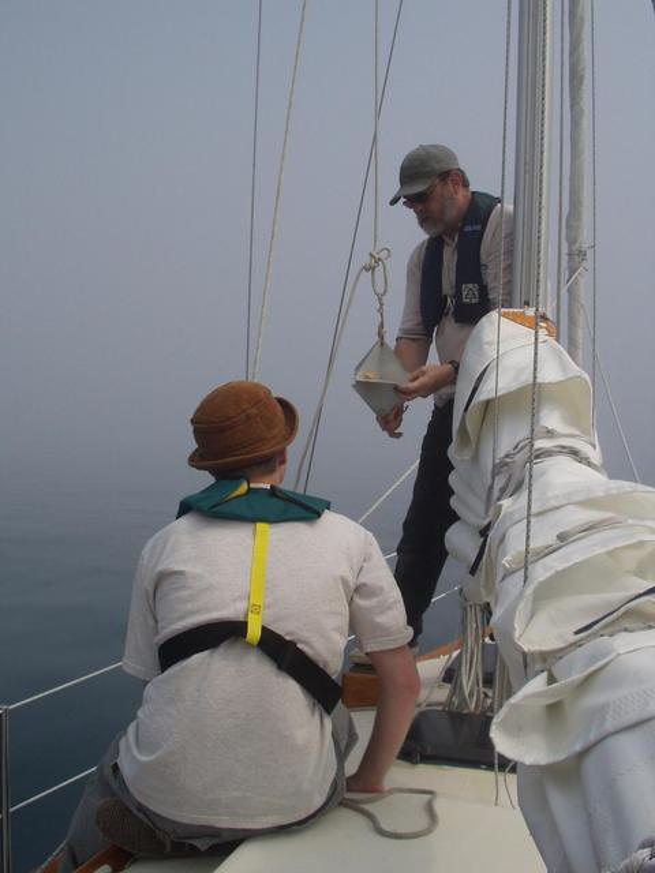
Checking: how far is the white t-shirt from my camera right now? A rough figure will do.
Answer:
309 cm
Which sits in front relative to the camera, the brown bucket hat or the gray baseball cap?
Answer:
The brown bucket hat
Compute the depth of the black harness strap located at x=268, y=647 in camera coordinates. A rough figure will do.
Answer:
310 cm
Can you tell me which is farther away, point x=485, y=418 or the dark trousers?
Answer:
The dark trousers
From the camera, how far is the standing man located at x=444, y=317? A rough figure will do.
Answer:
454 cm
